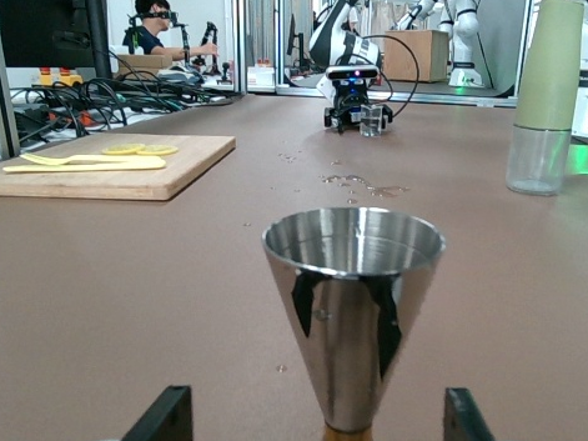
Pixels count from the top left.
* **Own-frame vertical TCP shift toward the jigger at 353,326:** up
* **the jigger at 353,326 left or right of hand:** right
